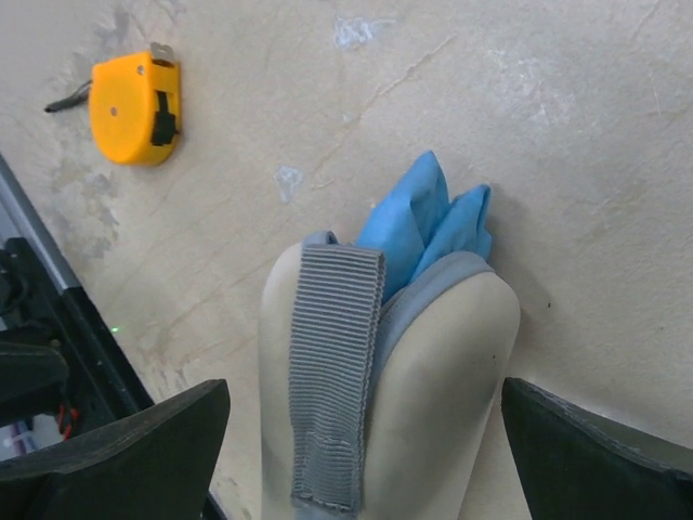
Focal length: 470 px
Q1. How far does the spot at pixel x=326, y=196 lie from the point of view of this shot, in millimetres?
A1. It's 210 mm away.

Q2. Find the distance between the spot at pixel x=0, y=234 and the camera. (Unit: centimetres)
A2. 39.2 cm.

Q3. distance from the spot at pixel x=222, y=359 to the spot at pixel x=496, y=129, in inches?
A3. Just about 7.3 in.

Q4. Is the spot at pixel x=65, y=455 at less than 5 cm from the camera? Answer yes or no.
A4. no

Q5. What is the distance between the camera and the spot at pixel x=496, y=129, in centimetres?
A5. Maybe 16.5 cm.

